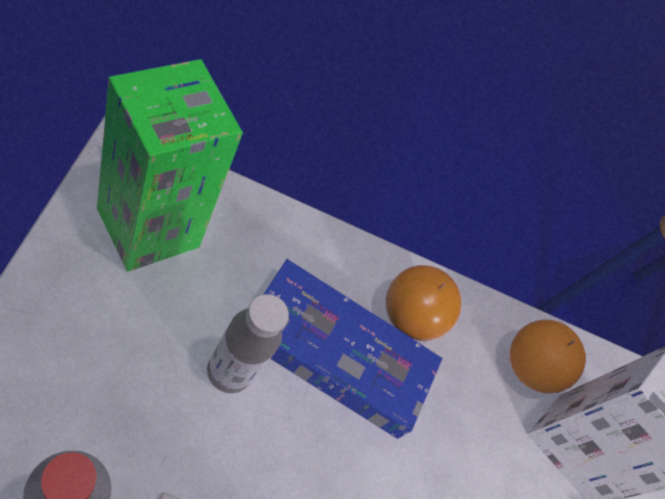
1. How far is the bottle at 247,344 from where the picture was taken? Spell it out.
Five hundred thirty millimetres
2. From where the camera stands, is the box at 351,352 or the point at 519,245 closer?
The box at 351,352
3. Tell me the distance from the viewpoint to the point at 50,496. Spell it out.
Three hundred ninety-one millimetres
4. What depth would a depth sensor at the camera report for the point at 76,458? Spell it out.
Four hundred four millimetres
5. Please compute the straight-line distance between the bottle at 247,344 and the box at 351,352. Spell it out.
One hundred forty-one millimetres
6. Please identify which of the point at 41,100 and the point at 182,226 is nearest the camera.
The point at 182,226
